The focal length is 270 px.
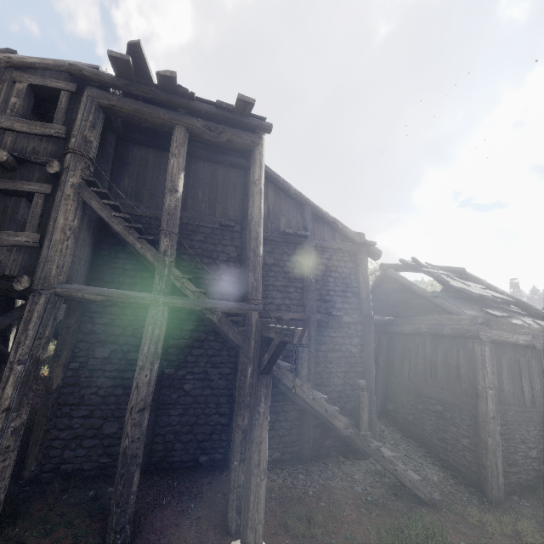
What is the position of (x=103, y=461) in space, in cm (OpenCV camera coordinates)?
(-452, 507, 729)

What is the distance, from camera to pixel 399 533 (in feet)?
20.0

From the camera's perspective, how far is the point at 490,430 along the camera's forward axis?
332 inches

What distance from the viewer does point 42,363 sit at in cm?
575

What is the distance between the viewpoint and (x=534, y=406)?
938cm

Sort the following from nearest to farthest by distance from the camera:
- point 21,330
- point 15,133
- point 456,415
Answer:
point 21,330 < point 15,133 < point 456,415

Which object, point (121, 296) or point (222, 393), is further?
point (222, 393)

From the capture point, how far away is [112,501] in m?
5.59

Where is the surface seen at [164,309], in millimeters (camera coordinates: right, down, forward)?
(-2570, 904, 6500)

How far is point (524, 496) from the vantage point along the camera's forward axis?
8.30 m

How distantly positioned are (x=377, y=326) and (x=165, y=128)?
13.1 m

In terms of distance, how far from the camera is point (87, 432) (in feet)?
24.2

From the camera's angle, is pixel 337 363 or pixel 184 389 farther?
pixel 337 363

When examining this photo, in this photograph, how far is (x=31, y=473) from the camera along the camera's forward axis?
6840 mm

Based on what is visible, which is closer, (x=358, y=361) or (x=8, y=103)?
(x=8, y=103)

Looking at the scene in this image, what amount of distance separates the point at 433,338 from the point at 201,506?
9.97 m

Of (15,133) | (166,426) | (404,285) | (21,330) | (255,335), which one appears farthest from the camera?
(404,285)

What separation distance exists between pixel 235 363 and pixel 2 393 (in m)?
5.45

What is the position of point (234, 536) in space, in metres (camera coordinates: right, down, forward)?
(-0.84, 5.86, 6.02)

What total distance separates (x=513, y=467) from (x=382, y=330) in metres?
6.67

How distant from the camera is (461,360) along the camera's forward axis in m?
9.81

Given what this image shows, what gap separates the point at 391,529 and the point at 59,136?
12.4 m

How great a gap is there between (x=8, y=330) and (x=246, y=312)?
8.25 meters
